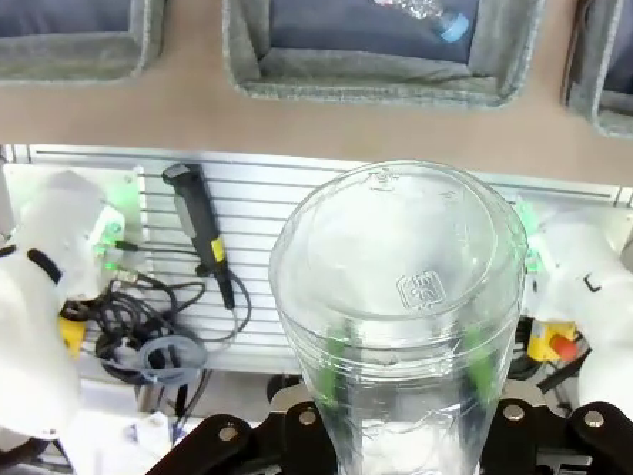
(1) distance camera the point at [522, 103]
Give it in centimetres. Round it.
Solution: It's roughly 54 centimetres from the lens.
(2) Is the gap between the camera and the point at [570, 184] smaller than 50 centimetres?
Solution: nope
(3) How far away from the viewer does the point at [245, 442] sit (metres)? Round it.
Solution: Roughly 0.10 metres from the viewpoint.
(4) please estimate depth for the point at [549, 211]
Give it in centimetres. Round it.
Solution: 78 centimetres.
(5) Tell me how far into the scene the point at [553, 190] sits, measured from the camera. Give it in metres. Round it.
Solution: Approximately 0.77 metres.
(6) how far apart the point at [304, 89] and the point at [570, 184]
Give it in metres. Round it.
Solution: It's about 0.52 metres.
